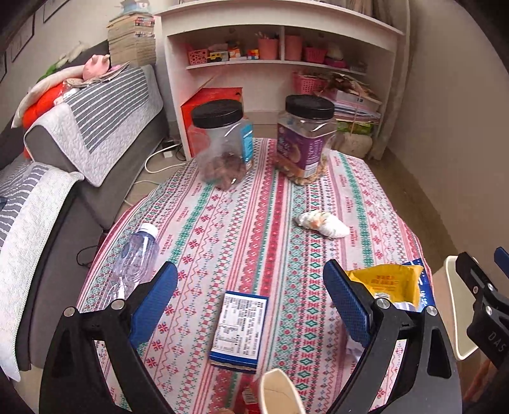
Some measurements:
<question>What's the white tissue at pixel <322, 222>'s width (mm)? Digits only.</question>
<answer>36</answer>
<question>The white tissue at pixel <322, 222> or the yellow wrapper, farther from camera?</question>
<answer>white tissue</answer>
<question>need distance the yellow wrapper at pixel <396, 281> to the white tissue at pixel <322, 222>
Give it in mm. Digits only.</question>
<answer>156</answer>
